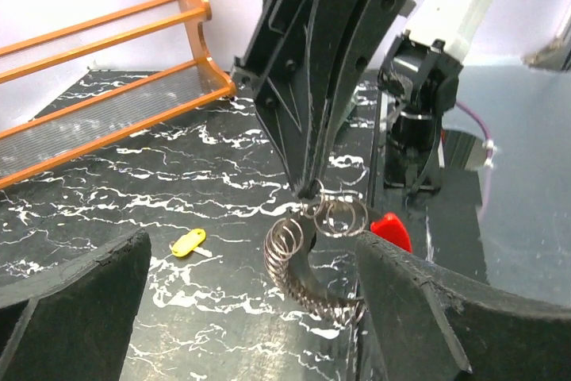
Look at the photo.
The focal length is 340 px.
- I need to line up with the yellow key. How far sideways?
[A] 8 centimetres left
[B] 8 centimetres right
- A
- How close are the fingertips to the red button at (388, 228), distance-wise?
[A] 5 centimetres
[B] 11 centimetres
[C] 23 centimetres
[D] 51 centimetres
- B
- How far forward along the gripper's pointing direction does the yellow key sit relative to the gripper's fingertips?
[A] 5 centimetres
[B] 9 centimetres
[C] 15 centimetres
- C
